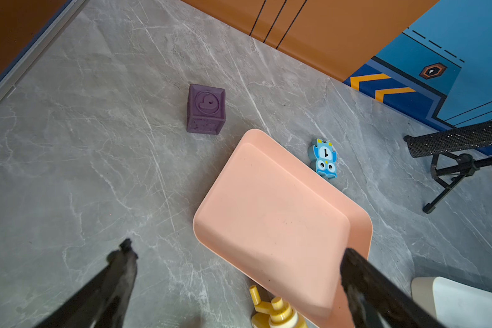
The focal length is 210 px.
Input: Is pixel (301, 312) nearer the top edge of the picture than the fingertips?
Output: no
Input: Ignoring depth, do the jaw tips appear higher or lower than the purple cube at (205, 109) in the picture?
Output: lower
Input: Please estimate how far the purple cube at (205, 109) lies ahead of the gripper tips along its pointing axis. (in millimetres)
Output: 243
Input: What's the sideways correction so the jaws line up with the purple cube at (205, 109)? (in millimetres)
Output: 54 left
